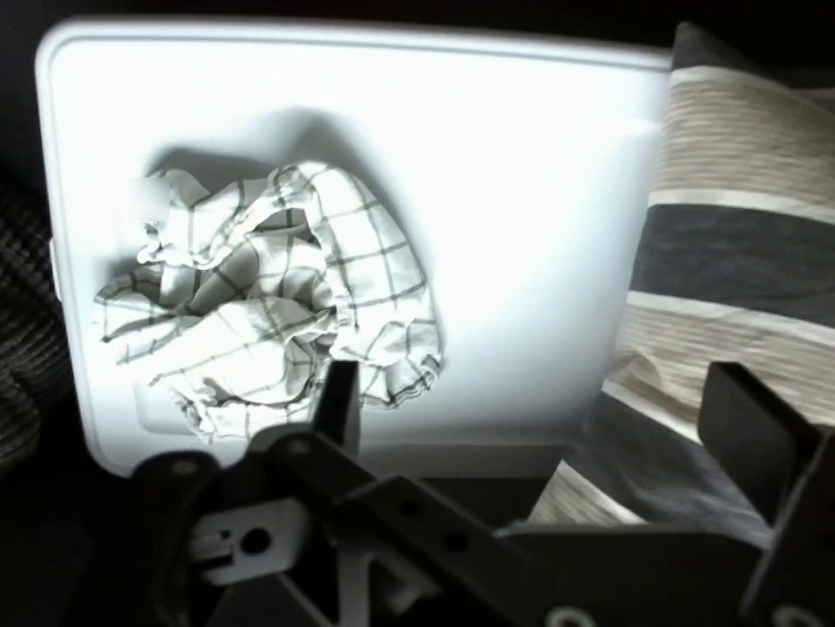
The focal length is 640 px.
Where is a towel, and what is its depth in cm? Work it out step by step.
Position in the image: (274, 288)
Edge pixels: (100, 325), (415, 261)
Apparent size = √((415 - 100)² + (325 - 261)²) = 321 px
True size ≈ 26.9 cm
Distance from the camera = focal length × true size / apparent size = 640 × 26.9 / 321 = 53.6 cm
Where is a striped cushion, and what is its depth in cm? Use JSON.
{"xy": [796, 275], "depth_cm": 41.4}
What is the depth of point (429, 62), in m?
0.497
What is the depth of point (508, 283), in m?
0.569
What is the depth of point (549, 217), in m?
0.549
